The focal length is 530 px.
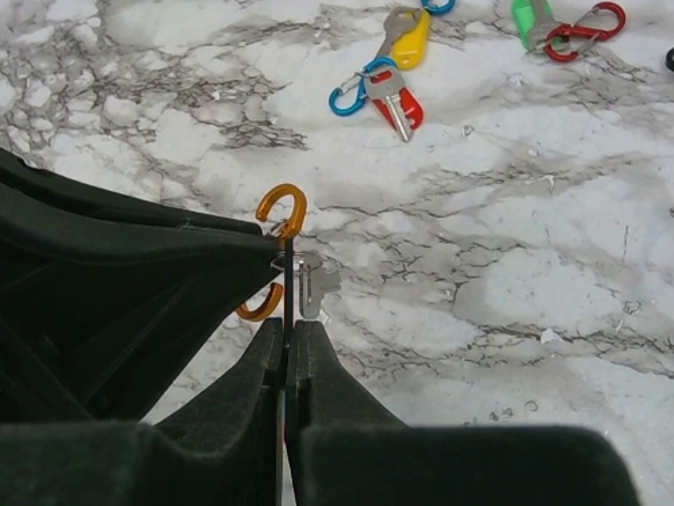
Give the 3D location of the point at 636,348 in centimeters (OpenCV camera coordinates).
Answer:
(14.8, 4.7, 26.6)

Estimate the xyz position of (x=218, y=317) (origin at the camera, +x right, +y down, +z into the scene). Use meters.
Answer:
(-0.038, 0.021, 0.171)

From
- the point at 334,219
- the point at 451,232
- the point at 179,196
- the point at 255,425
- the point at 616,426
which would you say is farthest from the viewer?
the point at 179,196

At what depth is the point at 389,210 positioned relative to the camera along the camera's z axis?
1.069 ft

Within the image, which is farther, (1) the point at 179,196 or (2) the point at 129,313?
(1) the point at 179,196

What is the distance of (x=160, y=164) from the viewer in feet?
1.258

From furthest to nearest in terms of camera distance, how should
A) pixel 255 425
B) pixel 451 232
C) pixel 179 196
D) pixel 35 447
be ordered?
pixel 179 196 > pixel 451 232 > pixel 255 425 > pixel 35 447

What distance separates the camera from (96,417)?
0.461 ft

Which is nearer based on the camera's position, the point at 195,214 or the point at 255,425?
the point at 255,425

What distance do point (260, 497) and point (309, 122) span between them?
1.067 ft

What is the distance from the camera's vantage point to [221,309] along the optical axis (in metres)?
0.172

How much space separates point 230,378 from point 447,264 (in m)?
0.222

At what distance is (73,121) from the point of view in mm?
422

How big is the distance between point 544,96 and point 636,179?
0.240 ft

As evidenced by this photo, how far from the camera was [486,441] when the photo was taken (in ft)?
0.110

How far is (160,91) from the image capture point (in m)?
0.410

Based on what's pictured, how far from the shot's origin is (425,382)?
0.285 metres

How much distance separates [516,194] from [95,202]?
24.1 cm

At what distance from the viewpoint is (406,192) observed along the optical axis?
1.073 feet

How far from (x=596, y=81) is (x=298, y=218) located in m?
0.234

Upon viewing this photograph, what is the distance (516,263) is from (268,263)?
0.169 meters

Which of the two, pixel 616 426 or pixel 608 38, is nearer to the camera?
pixel 616 426

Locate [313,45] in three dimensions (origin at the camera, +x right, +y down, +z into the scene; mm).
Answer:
(-17, -150, 387)
